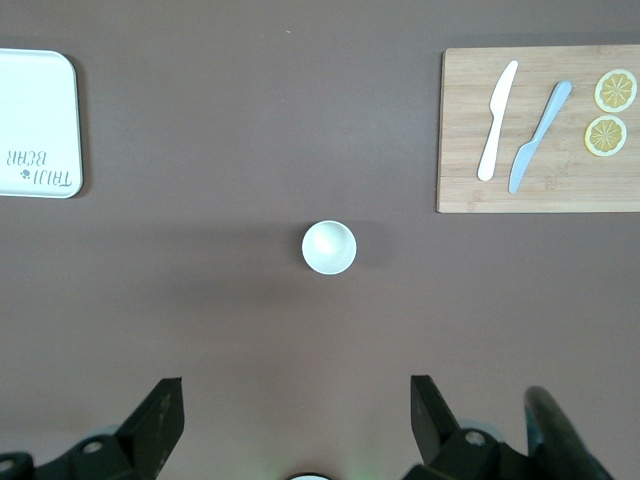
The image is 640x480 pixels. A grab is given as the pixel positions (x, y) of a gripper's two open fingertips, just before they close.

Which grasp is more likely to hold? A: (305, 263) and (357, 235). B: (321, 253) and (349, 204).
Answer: A

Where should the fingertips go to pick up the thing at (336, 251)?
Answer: [[300, 240], [357, 244]]

